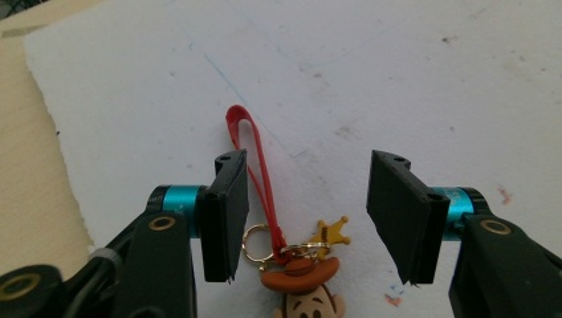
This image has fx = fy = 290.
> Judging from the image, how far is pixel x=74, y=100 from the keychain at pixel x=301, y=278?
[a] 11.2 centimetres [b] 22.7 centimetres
b
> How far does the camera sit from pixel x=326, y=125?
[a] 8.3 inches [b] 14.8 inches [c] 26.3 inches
a
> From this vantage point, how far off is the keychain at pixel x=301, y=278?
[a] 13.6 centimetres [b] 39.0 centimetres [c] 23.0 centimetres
a
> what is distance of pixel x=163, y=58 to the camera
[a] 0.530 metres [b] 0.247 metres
b
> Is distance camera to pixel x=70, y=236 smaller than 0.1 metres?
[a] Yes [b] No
b
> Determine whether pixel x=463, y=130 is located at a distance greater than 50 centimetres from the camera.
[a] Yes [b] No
b
